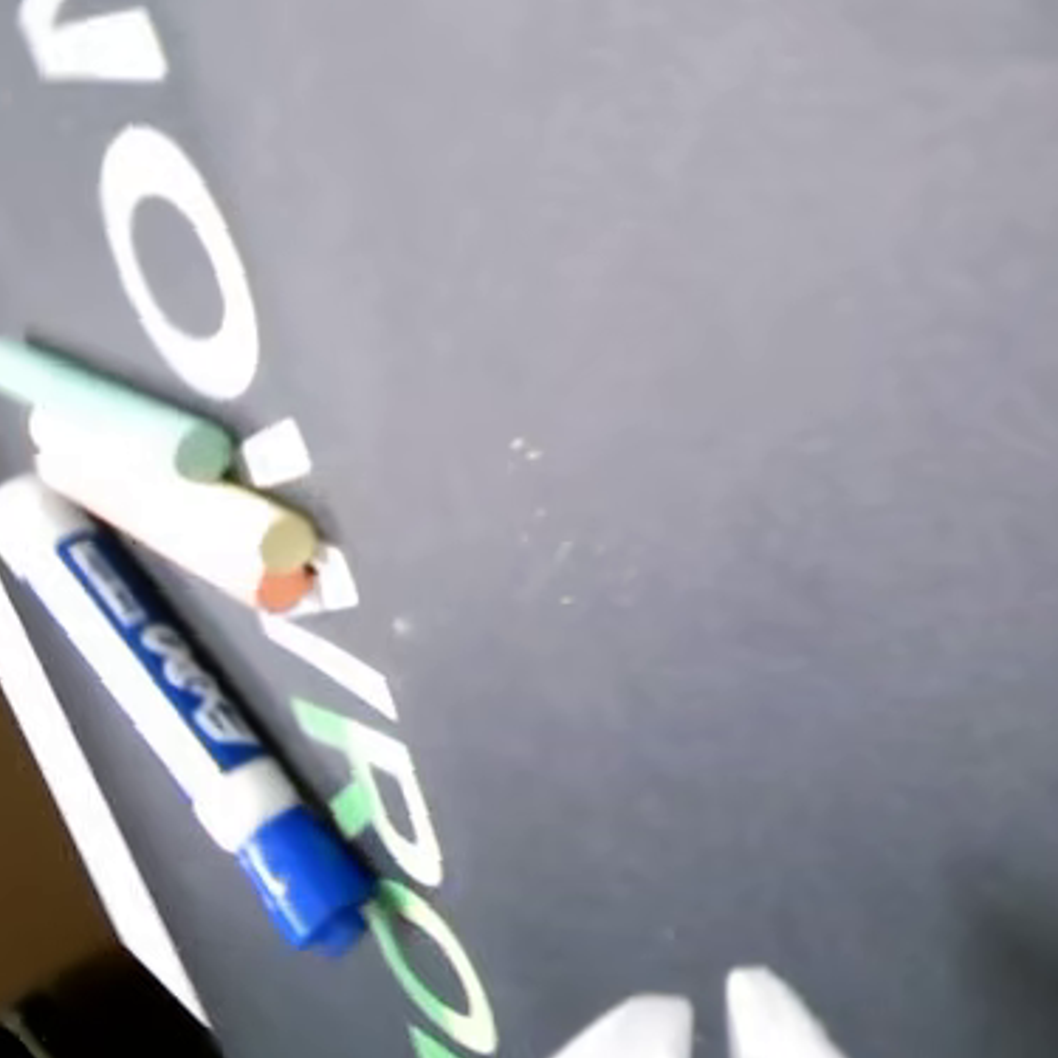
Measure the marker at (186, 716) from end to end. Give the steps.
Real size ≈ 12.0 cm
Endpoints: (10, 482), (354, 940)
Apparent size = √((354 − 10)² + (940 − 482)²) = 573 px
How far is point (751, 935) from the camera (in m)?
0.117
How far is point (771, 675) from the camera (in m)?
0.097
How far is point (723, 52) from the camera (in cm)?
7.3
